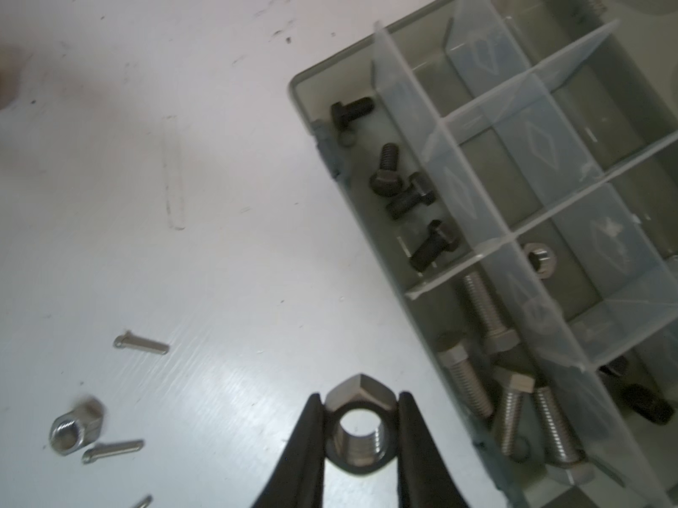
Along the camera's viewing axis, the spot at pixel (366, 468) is 6 cm out.
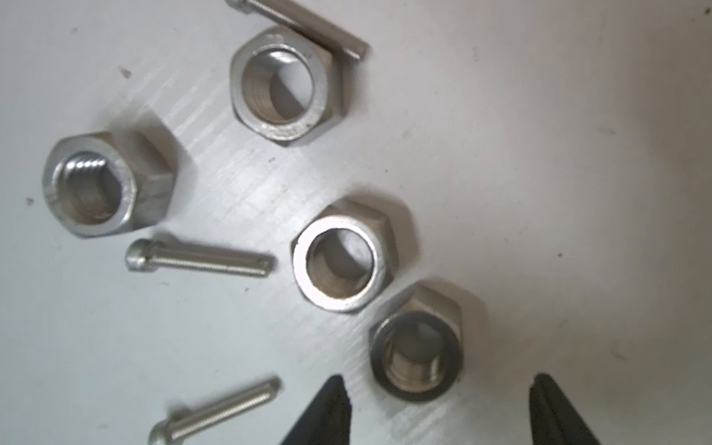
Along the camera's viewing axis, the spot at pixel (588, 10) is 8 cm out.
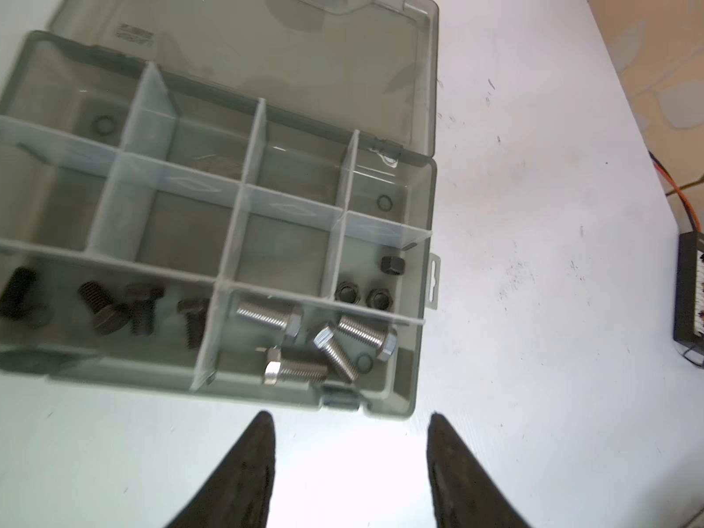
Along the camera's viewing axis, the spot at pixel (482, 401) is 28 cm out.
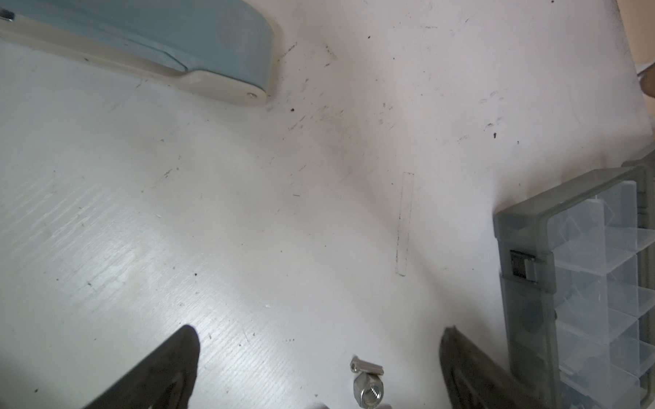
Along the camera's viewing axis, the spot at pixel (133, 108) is 15 cm out.
